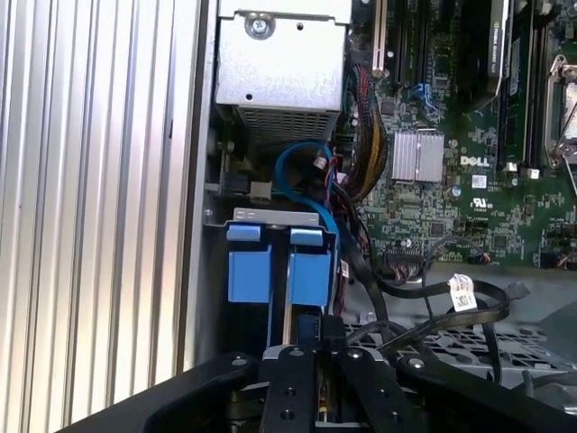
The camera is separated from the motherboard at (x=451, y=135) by twelve inches.
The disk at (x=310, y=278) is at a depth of seven inches.
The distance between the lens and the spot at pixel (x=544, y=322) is eleven inches.
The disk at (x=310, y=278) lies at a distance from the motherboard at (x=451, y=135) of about nine inches.
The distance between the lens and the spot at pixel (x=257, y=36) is seven inches.
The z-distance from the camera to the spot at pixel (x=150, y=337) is thirteen inches.
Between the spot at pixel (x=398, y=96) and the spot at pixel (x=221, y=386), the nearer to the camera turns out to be the spot at pixel (x=221, y=386).
